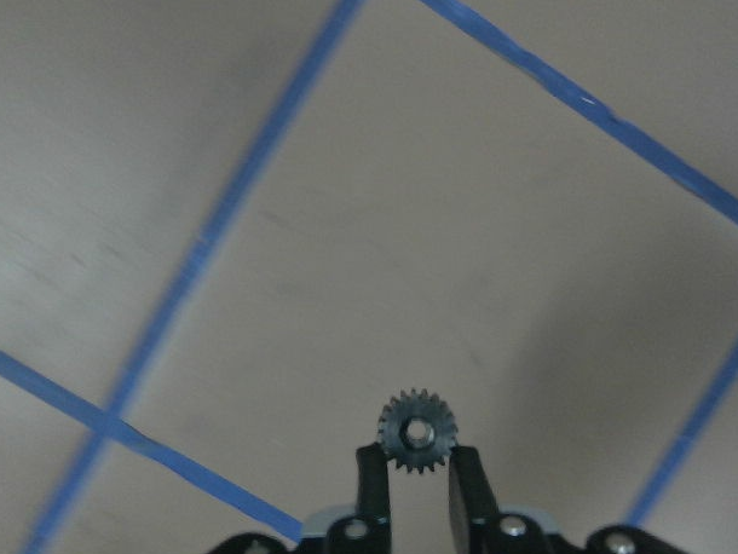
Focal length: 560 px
[INFO] range the point at (359, 378) to the point at (404, 361) (millimeters): 22
[INFO] the point at (462, 397) / the point at (142, 552) distance (millimeters): 167
[INFO] camera depth of the point at (304, 384) (millimeters): 259
[INFO] the point at (350, 202) distance to camera (millimeters): 252
